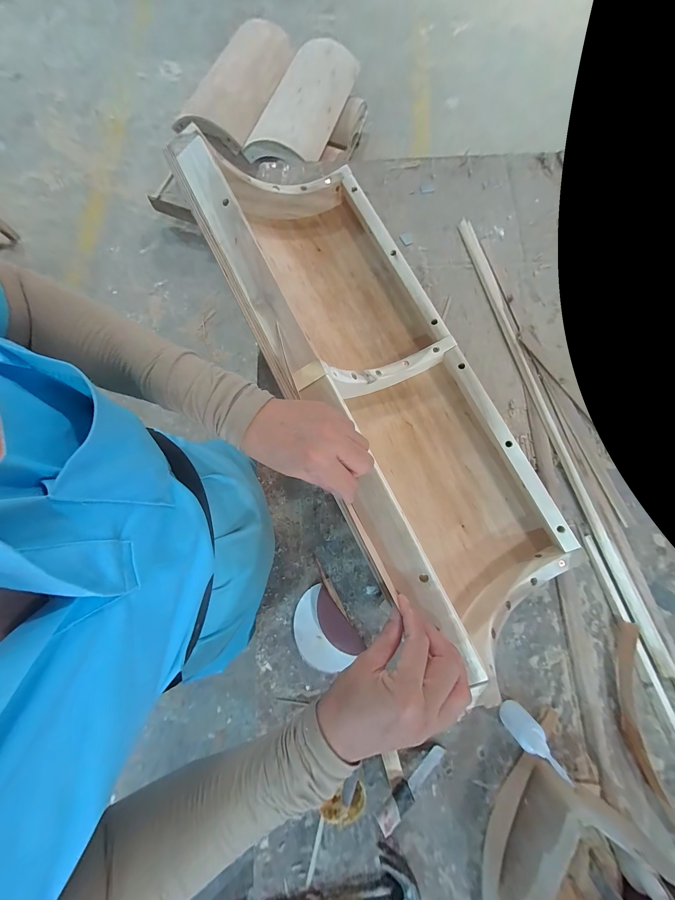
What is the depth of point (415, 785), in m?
0.36
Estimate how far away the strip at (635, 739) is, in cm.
39.2
